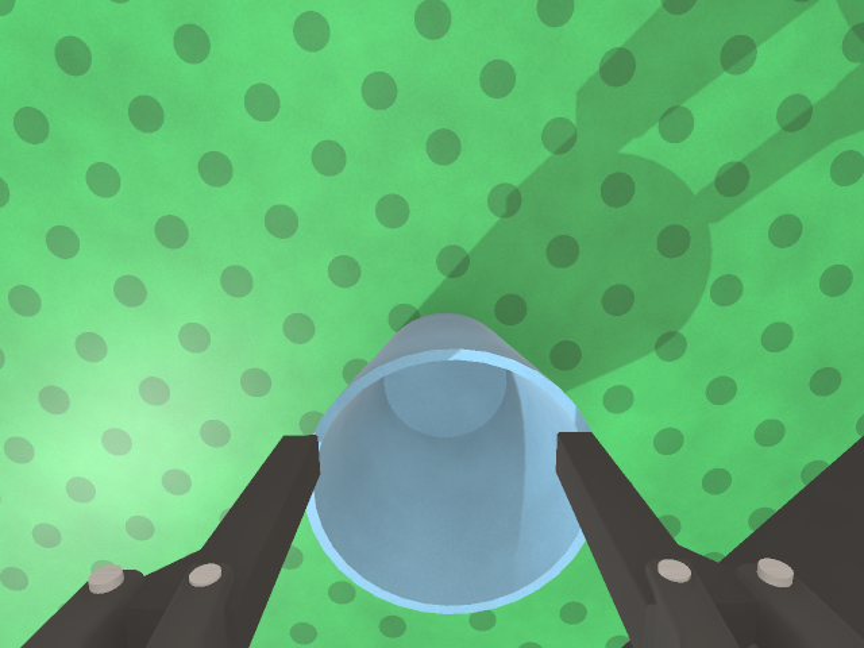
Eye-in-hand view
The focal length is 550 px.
* **pixel (7, 319) side relative to gripper (left/right):** Left.
* **pixel (292, 575) left-right relation to gripper:** Left.
* **finger alignment to pixel (181, 127):** 4 inches to the left and 4 inches up.
